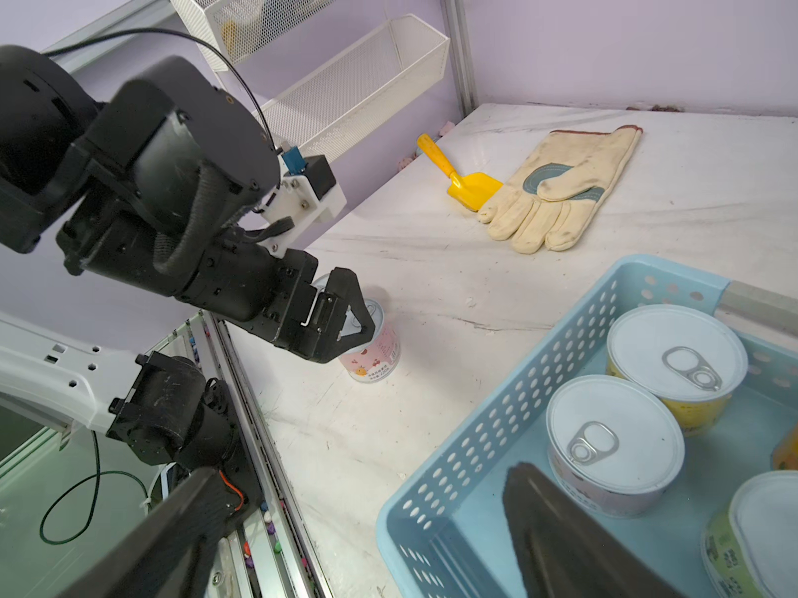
### Lateral offset direction of the plain-lidded tin at x=617, y=443 relative to the TCP: left or right? Use a full sentence.
The side of the gripper that the plain-lidded tin at x=617, y=443 is on is the right.

### up or down in the picture so the gripper points at the light-blue basket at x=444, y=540
Use a full sentence.
Per the wrist feed, pointing the jaws at the light-blue basket needs a move down.

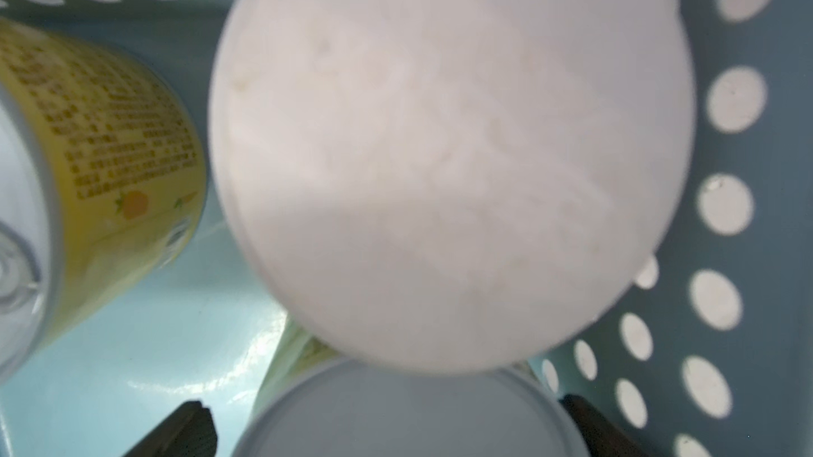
### Lateral offset direction of the light-blue basket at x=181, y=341 relative to the TCP: left or right? Use a full sentence.
The side of the gripper that the light-blue basket is on is the left.

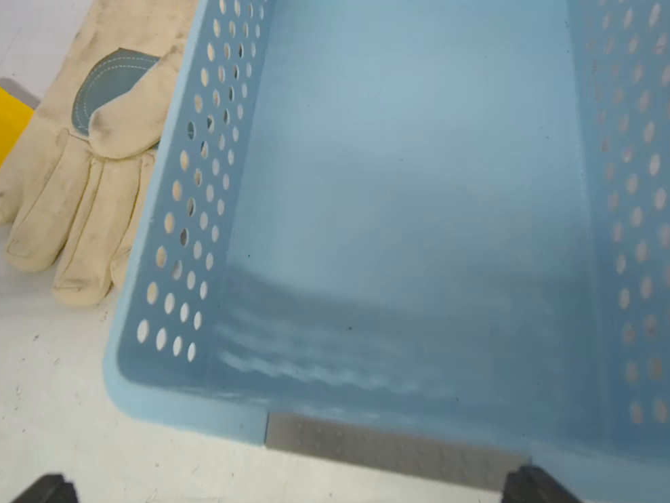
### Lateral offset direction of the basket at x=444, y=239 relative to the TCP: left or right? Use a full sentence.
The side of the gripper that the basket is on is the right.

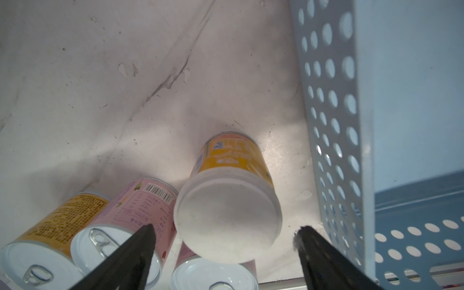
### Lateral offset direction of the can at x=37, y=265 relative to the TCP: left or right? Use a full sentence.
The side of the gripper that the can at x=37, y=265 is on is the left.

